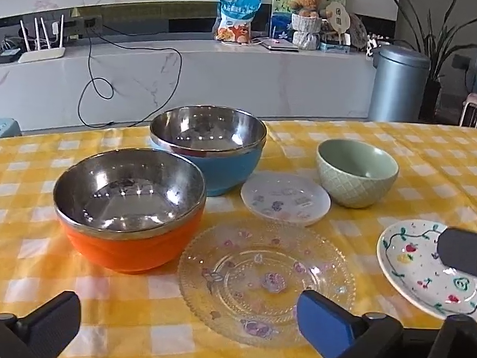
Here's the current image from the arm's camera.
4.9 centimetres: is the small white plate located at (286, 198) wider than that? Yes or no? Yes
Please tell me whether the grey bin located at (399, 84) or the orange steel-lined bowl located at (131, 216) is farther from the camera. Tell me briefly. The farther one is the grey bin.
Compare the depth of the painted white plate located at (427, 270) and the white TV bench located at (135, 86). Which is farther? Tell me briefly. Farther: the white TV bench
